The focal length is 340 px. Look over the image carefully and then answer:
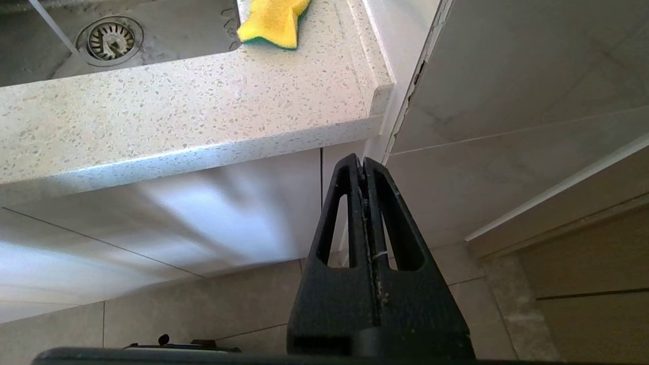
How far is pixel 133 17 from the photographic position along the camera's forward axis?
69.8 cm

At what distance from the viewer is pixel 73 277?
725 millimetres

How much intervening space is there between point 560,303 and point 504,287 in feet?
0.594

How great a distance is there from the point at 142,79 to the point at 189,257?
0.562m

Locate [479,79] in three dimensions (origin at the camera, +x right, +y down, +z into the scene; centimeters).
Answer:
(12.2, -8.1, 26.4)

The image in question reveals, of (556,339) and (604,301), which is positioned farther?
(556,339)

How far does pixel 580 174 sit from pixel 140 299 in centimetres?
128.3

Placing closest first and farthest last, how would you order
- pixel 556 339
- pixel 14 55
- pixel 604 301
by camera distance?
pixel 14 55 → pixel 604 301 → pixel 556 339

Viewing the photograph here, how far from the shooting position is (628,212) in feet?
2.271

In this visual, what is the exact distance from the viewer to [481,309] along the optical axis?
45.11 inches

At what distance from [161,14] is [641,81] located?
31.25 inches

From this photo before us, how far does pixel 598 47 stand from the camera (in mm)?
256

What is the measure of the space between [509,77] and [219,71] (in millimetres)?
257

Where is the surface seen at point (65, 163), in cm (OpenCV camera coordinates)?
(-22.6, -1.7, 29.4)

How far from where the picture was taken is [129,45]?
67.0cm

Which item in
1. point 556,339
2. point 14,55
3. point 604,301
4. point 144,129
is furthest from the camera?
point 556,339

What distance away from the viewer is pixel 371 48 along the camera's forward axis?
0.300m

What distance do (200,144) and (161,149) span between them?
3.4 cm

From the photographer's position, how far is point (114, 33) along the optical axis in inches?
26.79

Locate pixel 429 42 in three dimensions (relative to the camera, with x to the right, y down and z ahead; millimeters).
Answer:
(67, -90, 216)

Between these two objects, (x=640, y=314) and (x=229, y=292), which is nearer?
(x=640, y=314)

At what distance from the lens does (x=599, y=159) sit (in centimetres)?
60.3

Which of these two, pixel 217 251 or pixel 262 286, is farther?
pixel 262 286
